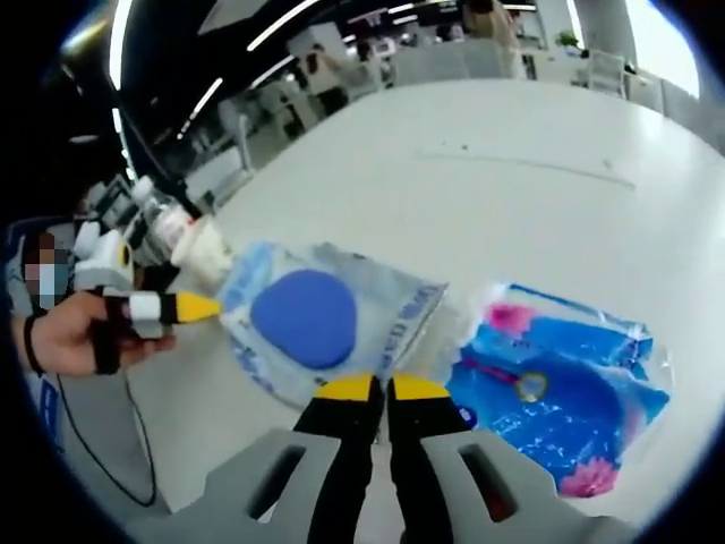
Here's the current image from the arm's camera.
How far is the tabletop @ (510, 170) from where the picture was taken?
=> About 21.5 cm
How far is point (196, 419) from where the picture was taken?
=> About 14.9 cm
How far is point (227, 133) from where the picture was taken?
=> About 337.0 cm
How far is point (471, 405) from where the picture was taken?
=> About 10.2 cm
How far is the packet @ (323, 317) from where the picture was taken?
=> About 16.8 cm
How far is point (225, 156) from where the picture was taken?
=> About 147.2 cm
